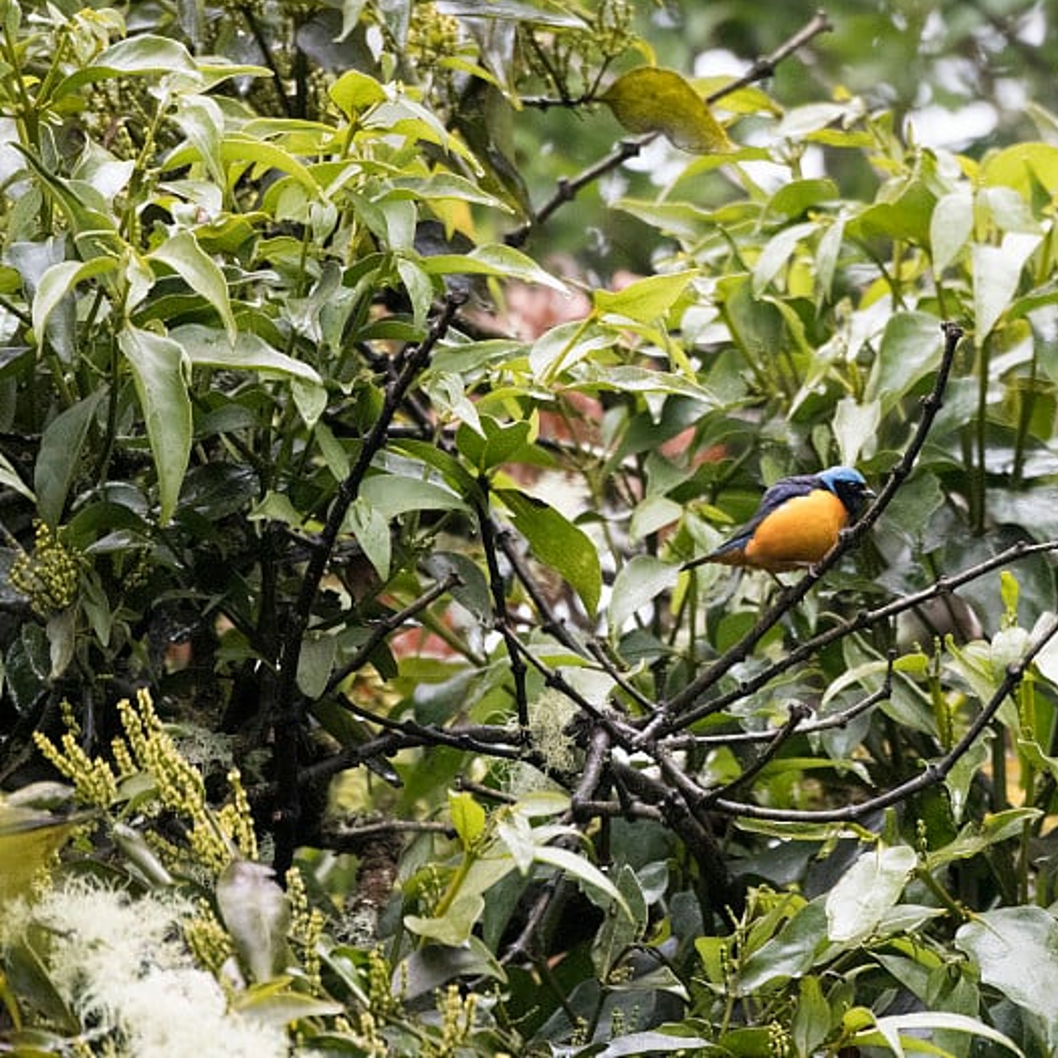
### For this image, determine the depth of the orange and blue bird located at (796, 521).
(A) 1.5m
(B) 0.8m
A

### Find the distance between the green leaf located at (162, 408) and the camera.
(A) 1.1m
(B) 1.6m
A

### Estimate the distance from the camera to the yellow-green leaf located at (665, 110).
(A) 2.9m
(B) 5.6m
(C) 0.7m
(D) 1.5m
D

### depth of the point at (75, 31)
(A) 0.6m
(B) 4.9m
(C) 1.2m
(D) 2.4m
C

